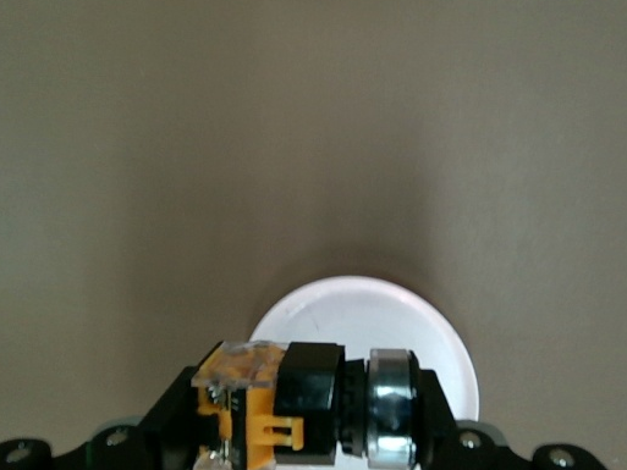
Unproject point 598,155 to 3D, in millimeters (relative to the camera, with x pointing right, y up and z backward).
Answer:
(207, 58, -327)

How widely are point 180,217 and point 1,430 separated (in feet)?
0.90

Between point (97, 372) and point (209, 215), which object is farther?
point (97, 372)

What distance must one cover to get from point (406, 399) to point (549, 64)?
0.30 meters

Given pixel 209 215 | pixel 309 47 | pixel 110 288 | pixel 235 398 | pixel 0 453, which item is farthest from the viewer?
pixel 110 288

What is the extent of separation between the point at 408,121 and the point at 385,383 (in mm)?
267

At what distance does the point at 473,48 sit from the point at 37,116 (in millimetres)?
390

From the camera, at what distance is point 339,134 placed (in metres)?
0.38

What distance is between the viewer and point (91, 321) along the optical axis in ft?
1.45

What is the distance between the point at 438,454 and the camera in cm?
10.8

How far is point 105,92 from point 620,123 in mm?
422

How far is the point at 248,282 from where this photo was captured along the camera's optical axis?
1.316 ft

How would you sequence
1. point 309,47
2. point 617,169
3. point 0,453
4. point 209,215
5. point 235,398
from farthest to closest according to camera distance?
point 209,215
point 309,47
point 617,169
point 235,398
point 0,453

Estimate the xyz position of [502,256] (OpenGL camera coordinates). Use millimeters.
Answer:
(143, -17, -348)

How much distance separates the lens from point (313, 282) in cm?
37.0

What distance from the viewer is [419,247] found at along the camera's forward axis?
0.36 m

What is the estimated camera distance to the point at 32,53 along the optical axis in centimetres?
44.4

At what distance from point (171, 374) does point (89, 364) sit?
82 mm

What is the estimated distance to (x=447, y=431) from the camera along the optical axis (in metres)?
0.12

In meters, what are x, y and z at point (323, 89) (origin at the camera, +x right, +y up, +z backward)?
(0.008, 0.117, -0.377)

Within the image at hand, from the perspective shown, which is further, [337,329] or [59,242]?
[59,242]

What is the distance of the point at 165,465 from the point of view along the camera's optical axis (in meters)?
0.12

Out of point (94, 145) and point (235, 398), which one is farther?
point (94, 145)
